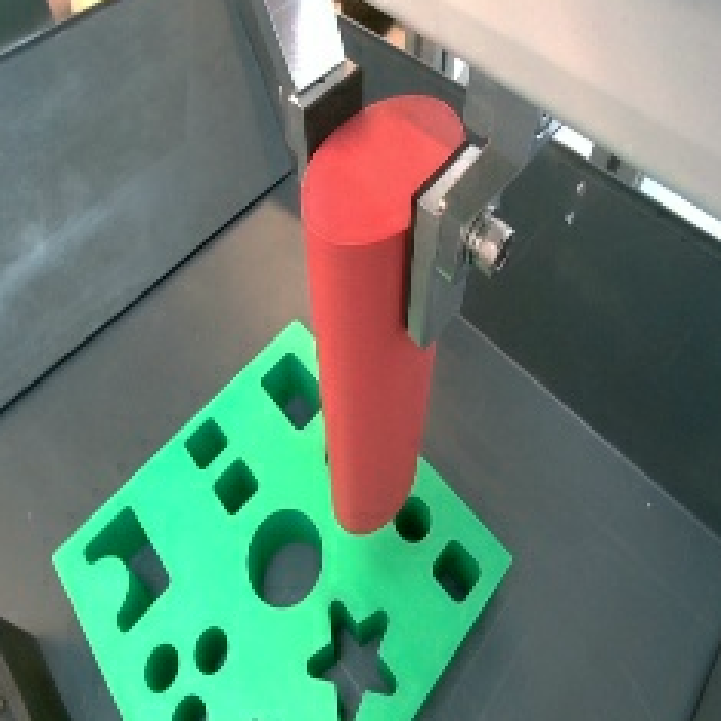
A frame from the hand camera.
[INFO] the spot at 75,170 z distance from camera: 47cm
[INFO] the spot at 314,513 depth: 34cm
[INFO] deeper object, the rod seen at 369,375 vs the spot at 446,685: the spot at 446,685
[INFO] the spot at 655,624 camera depth: 35cm
[INFO] the rod seen at 369,375 to the spot at 314,513 dist: 22cm
[INFO] the spot at 197,556 depth value: 33cm
[INFO] straight-line distance the spot at 197,556 to the spot at 446,685: 19cm
[INFO] d(the spot at 75,170, the spot at 655,624): 59cm
